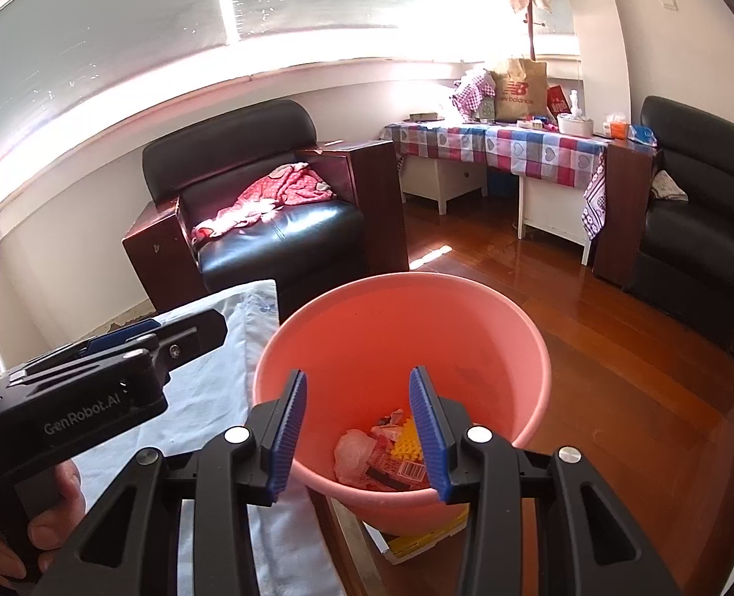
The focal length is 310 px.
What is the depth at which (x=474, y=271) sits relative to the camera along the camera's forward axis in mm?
1224

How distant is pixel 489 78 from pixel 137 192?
1.872 metres

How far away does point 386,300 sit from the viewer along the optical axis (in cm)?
31.3

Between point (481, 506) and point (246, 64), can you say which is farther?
point (246, 64)

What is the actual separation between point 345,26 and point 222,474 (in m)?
1.979

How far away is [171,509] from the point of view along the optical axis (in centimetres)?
5.6

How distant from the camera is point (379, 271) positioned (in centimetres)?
116.7

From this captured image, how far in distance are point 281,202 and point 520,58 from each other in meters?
1.418

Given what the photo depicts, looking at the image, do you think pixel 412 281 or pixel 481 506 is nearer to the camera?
pixel 481 506

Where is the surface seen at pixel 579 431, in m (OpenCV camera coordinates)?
(0.515, 0.322, 0.580)

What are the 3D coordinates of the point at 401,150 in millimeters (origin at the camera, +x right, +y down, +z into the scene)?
(211, -874, 1711)

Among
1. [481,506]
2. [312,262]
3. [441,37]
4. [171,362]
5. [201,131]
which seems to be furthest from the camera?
[441,37]

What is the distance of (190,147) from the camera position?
1073mm

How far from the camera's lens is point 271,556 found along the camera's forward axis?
0.447 feet

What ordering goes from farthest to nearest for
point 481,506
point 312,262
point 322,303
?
point 312,262 → point 322,303 → point 481,506

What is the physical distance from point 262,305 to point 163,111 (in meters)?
1.318

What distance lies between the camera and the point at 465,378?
331 millimetres

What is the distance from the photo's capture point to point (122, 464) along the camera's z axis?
0.196 meters

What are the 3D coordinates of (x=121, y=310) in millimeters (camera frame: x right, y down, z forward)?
(-1319, 72, 1307)

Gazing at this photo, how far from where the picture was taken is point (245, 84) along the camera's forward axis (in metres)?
1.150

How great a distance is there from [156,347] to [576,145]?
1302mm

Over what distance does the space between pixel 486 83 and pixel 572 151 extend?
2.320 feet

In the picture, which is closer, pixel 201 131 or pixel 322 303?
pixel 322 303
